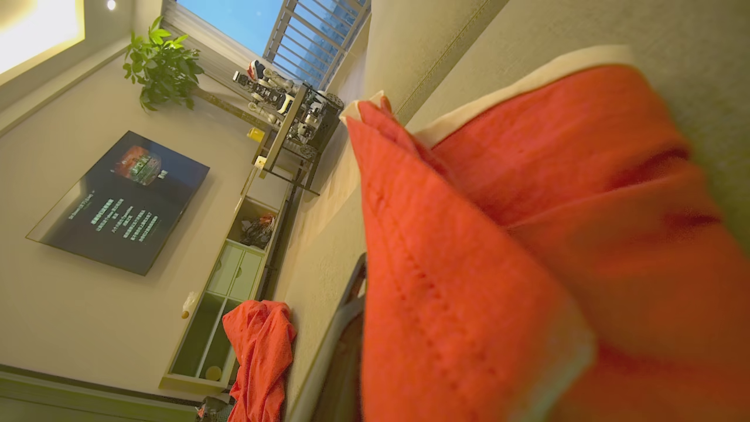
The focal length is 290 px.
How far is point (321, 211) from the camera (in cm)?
207.9
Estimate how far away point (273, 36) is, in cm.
347.8
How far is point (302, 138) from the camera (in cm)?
303.2
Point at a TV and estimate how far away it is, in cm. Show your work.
Position in the image: (110, 223)
Endpoints: (79, 179), (169, 233)
Size in pixels = √((169 - 79)² + (233 - 179)²) = 105 px
Actual size ≈ 77.2 cm
Depth = focal length · actual size / size in pixels = 290 · 77.2 / 105 = 213.2 cm
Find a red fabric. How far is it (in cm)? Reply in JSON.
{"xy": [259, 329], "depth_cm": 39.5}
